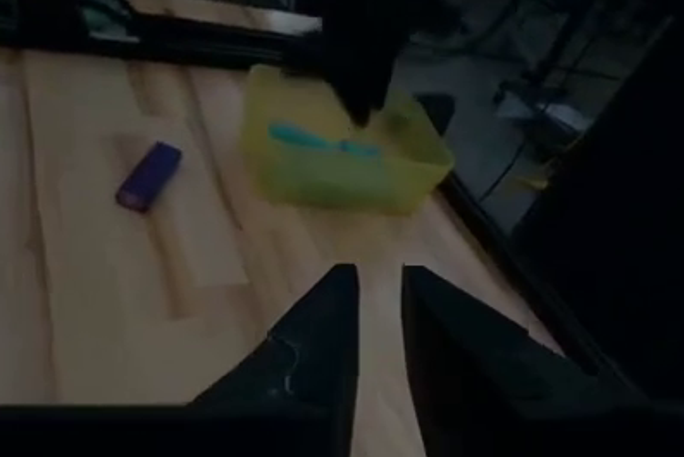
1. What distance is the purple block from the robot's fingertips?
About 358 millimetres.
